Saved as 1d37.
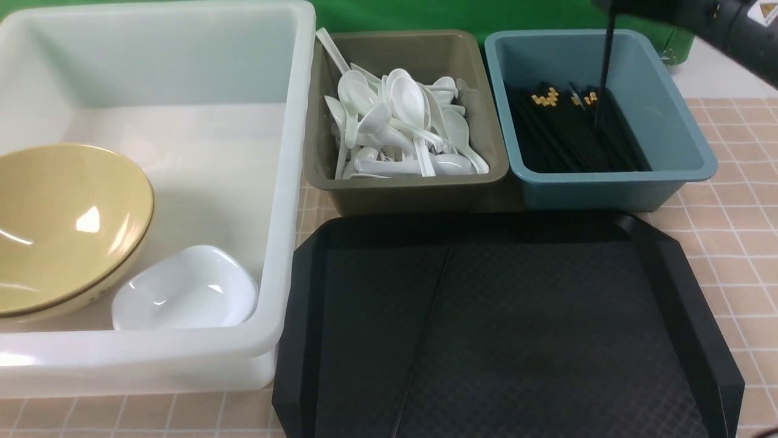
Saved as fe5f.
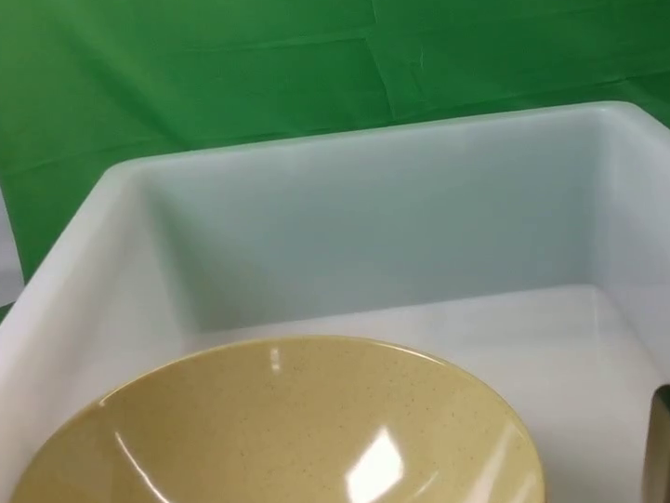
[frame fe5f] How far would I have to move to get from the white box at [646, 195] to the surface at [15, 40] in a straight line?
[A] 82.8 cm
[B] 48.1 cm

[B]

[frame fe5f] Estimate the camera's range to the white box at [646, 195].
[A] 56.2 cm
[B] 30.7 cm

[A]

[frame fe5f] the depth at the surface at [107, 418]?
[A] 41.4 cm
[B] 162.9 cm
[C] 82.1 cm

[A]

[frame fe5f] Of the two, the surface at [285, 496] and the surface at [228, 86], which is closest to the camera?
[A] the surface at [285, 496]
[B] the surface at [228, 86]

[A]

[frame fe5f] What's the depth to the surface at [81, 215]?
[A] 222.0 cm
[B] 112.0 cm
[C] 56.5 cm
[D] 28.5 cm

[C]

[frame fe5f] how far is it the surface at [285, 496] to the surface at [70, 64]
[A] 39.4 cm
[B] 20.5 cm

[A]

